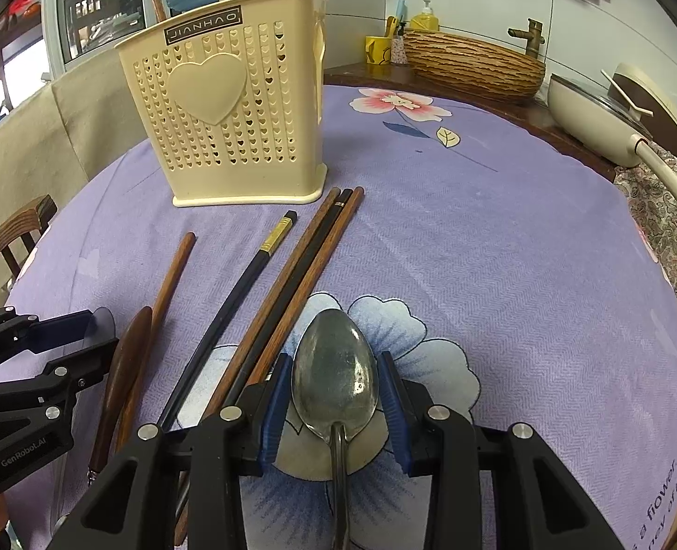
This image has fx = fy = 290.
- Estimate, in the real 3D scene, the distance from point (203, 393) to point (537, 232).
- Between point (203, 393) and point (537, 232), the distance is 0.248 meters.
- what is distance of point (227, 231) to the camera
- Seen from the camera, point (227, 231) lies at a depth of 0.190 meters.
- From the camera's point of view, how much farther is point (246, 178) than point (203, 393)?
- Taking point (203, 393) as the reference, point (246, 178) is farther away by 0.081 meters.
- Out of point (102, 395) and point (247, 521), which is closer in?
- Between point (102, 395) and point (247, 521), the one closer to the camera is point (247, 521).
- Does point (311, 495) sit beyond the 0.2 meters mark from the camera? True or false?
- False.
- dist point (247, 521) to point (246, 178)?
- The 3D distance between point (247, 521) and point (246, 178) comes to 0.210 meters.
